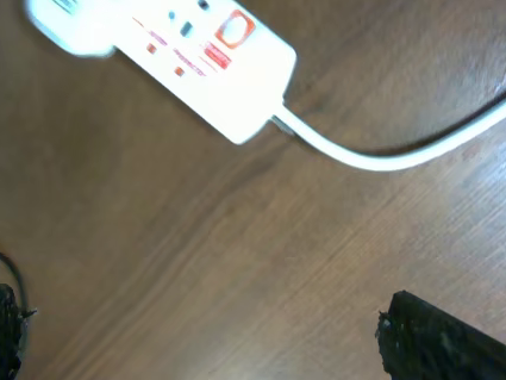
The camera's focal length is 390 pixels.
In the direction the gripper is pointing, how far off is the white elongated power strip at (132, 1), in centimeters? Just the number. 17.8
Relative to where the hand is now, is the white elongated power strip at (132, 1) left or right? left
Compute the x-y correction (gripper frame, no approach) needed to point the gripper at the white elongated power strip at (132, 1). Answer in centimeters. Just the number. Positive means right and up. (-4.4, 6.5)
